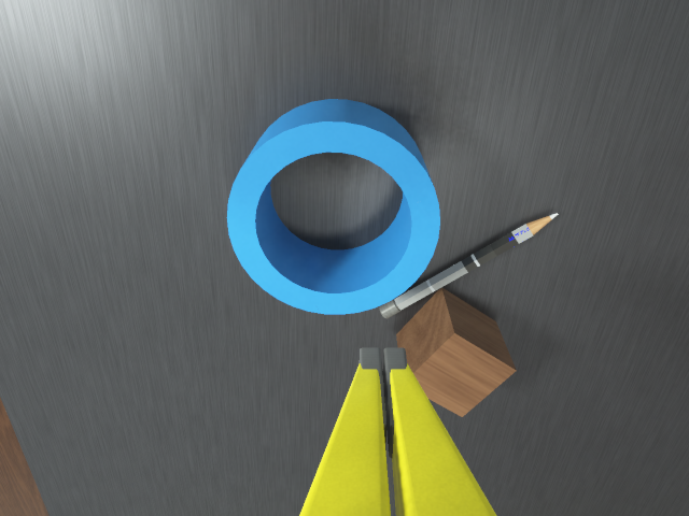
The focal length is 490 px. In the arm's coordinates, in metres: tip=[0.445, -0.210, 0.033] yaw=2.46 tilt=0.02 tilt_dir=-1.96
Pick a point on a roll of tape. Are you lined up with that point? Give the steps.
Roll of tape: at (323, 268)
Spot straight below the gripper: (371, 214)
Error right in the picture ≈ -0.027 m
Error up in the picture ≈ -0.022 m
Picture right, in the arm's axes = (cos(yaw), sin(yaw)) = (cos(2.46), sin(2.46)) = (-0.777, 0.630)
Picture up, in the arm's axes = (-sin(yaw), cos(yaw)) = (-0.630, -0.777)
Move = error right × picture right + error up × picture up = -0.027 × (-0.777, 0.630) + (-0.022) × (-0.630, -0.777) = (0.035, 0.000) m
Goal = tip + move = (0.445, -0.210) + (0.035, 0.000) = (0.480, -0.210) m
Length of the move = √(0.035² + 0.000²) = 0.035 m
Lined up (within 0.02 m)? 0.035 ≥ 0.02, so no
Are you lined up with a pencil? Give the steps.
Pencil: at (464, 267)
Spot straight below the gripper: (371, 214)
Error right in the picture ≈ 0.056 m
Error up in the picture ≈ -0.031 m
Picture right, in the arm's axes = (cos(yaw), sin(yaw)) = (cos(2.46), sin(2.46)) = (-0.777, 0.630)
Picture up, in the arm's axes = (-sin(yaw), cos(yaw)) = (-0.630, -0.777)
Move = error right × picture right + error up × picture up = 0.056 × (-0.777, 0.630) + (-0.031) × (-0.630, -0.777) = (-0.024, 0.059) m
Goal = tip + move = (0.445, -0.210) + (-0.024, 0.059) = (0.421, -0.151) m
Length of the move = √((-0.024)² + 0.059²) = 0.064 m
Lined up (within 0.02 m)? 0.064 ≥ 0.02, so no
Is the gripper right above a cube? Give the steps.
Cube: at (455, 353)
Spot straight below the gripper: (371, 214)
Error right in the picture ≈ 0.047 m
Error up in the picture ≈ -0.065 m
Picture right, in the arm's axes = (cos(yaw), sin(yaw)) = (cos(2.46), sin(2.46)) = (-0.777, 0.630)
Picture up, in the arm's axes = (-sin(yaw), cos(yaw)) = (-0.630, -0.777)
Move = error right × picture right + error up × picture up = 0.047 × (-0.777, 0.630) + (-0.065) × (-0.630, -0.777) = (0.004, 0.080) m
Goal = tip + move = (0.445, -0.210) + (0.004, 0.080) = (0.449, -0.130) m
Length of the move = √(0.004² + 0.080²) = 0.080 m
Lined up (within 0.02 m)? 0.080 ≥ 0.02, so no
